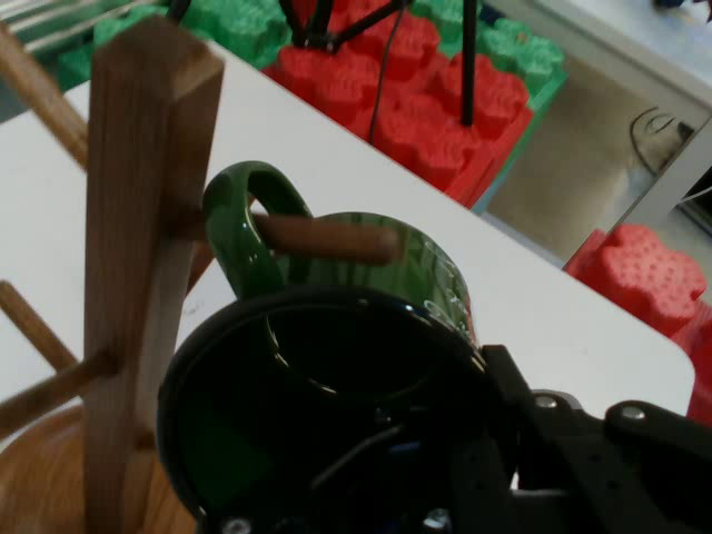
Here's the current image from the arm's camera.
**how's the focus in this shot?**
it's a bit soft and blurry, especially on the wooden pegs up close.

**Camera distance of the upright post at <139, 255> in millimetres? No need to be exact. Number only.**
179

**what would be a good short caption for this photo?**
green mug at a wooden rack

**How far does the camera sit from pixel <613, 117> in millimetres? No need to be exact. Number only.**
2079

**Give me the depth of pixel <77, 471>. Report lengths in millimetres. No need to be exact. Number only.**
381

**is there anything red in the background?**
yes, there are bumpy red pieces beyond the white table.

